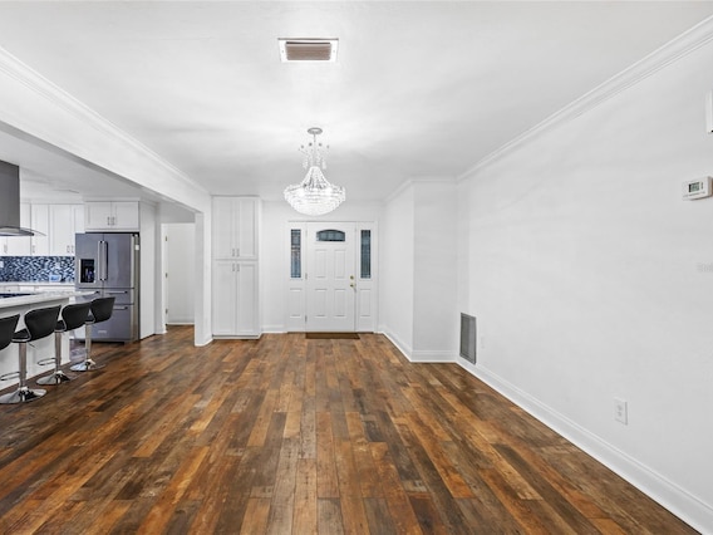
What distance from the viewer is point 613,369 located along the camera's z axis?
248cm

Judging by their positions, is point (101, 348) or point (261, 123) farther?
point (101, 348)

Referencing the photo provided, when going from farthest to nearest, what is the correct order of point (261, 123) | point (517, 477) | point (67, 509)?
point (261, 123), point (517, 477), point (67, 509)

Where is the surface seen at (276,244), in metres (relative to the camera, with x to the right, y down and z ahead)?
(-1.53, -0.44, 6.91)

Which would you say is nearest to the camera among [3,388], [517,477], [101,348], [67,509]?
[67,509]

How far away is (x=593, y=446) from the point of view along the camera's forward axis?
8.55 ft

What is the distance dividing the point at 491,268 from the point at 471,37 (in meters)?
2.72

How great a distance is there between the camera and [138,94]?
246 cm

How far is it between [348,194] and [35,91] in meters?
4.45

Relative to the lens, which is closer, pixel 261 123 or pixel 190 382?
pixel 261 123

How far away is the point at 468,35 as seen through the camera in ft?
6.23

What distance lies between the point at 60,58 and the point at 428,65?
212 centimetres

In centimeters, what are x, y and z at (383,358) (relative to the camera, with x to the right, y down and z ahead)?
(37, 128, 517)

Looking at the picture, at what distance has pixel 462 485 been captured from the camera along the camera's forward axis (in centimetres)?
220

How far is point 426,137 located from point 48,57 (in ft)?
9.14

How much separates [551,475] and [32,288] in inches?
302

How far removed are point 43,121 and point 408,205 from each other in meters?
4.12

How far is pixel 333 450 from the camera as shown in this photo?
2.57 m

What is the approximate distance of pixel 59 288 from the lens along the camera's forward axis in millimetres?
6079

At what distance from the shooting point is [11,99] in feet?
6.72

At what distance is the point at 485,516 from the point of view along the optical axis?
6.33 ft

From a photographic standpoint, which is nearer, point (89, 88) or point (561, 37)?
point (561, 37)

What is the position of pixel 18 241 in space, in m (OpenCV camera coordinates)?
(-5.96, -0.45, 6.16)
